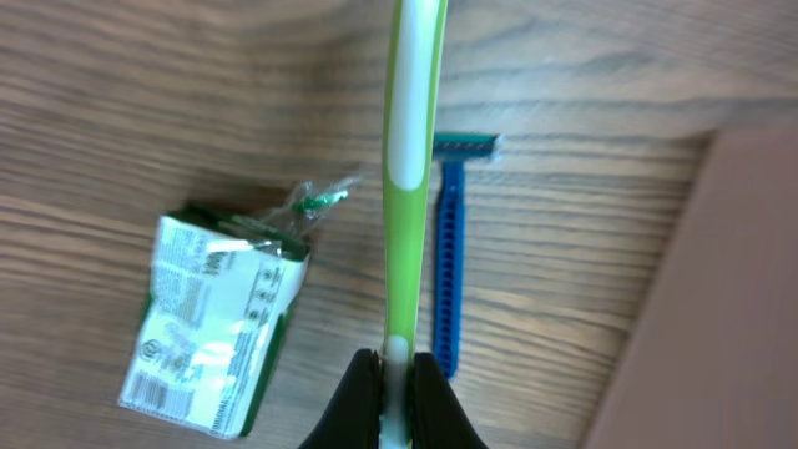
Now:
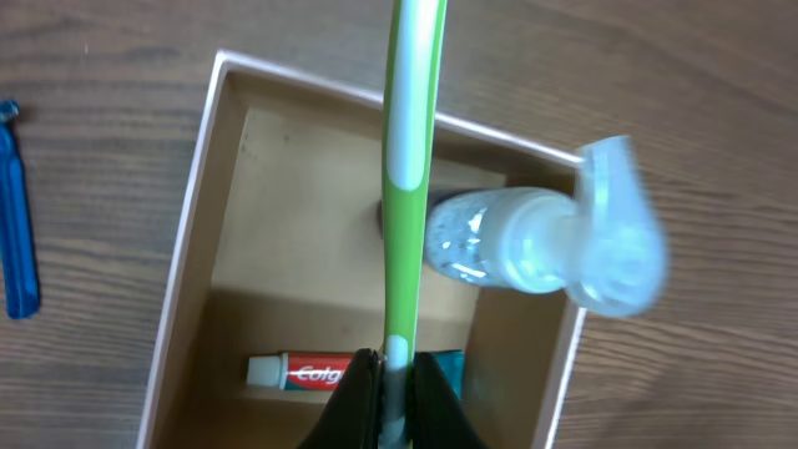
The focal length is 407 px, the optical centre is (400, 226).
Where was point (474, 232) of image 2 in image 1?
out of view
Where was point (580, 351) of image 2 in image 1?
out of view
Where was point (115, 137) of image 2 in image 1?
[560, 171]
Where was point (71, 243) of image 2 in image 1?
[492, 295]
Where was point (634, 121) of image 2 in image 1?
out of view
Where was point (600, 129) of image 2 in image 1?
out of view
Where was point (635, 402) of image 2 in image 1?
out of view
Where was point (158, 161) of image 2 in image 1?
[602, 202]
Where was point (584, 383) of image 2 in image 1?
out of view
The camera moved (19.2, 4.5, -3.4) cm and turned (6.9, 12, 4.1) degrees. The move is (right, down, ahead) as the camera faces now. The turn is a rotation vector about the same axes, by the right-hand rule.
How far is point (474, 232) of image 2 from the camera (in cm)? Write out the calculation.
In image 1: out of view, so can't triangulate
Estimated depth ≈ 17.4 cm
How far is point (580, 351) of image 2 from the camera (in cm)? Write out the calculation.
In image 1: out of view, so can't triangulate
Estimated depth ≈ 32.9 cm
